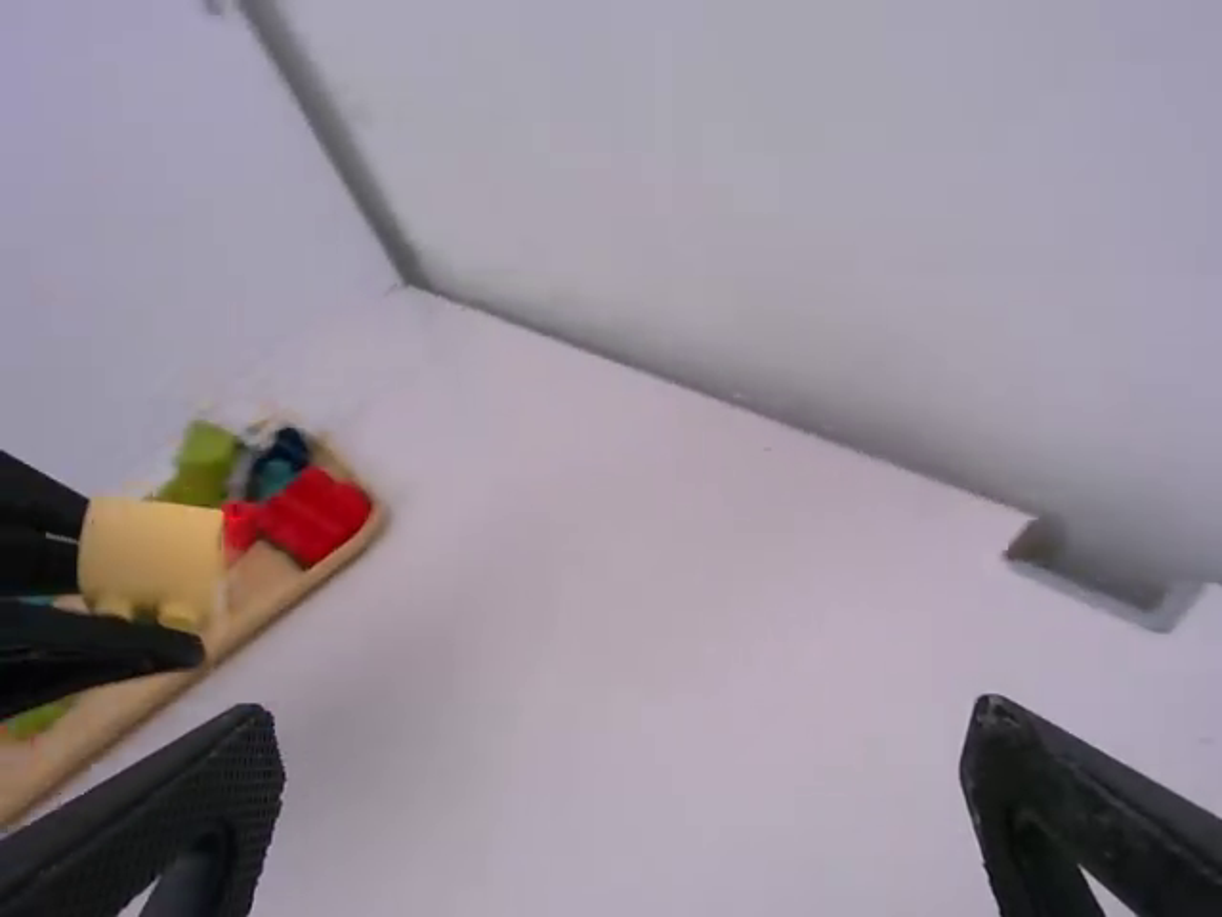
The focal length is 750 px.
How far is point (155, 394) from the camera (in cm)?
73.2
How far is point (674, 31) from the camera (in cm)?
35.7
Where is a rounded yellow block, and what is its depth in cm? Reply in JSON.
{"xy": [149, 554], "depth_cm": 20.8}
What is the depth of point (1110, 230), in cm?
25.6
